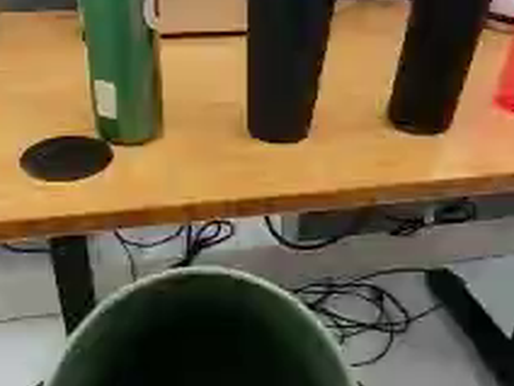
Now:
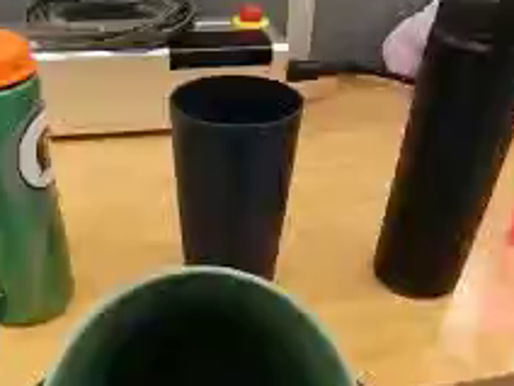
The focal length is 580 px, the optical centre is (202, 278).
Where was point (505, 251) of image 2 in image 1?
[489, 109]
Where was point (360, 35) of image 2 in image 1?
out of view
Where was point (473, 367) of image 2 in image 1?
[458, 172]
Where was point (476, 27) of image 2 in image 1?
out of view
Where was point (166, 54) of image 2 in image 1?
out of view
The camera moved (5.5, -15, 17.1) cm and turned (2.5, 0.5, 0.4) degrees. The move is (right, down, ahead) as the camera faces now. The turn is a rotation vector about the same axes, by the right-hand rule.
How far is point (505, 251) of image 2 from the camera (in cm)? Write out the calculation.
Same point in image 1: (489, 109)
Lens distortion: small
Without the rotation = (489, 109) rotated by (-2.5, -0.5, -0.4) degrees = (478, 135)
Parallax in y = 135 − 251 = -116 px
Pixels from centre = 135 − 278 = -143 px
Depth = (focal length × move down − pixels from centre × move ahead) / parallax = (580 × (-15) − (-143) × 17.1) / (-116) = (-8700 − (-2445.3)) / (-116) = -6254.7 / (-116) = 53.9 cm
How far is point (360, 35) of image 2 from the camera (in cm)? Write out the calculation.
Same point in image 1: out of view, so can't triangulate
Estimated depth ≈ 92.1 cm
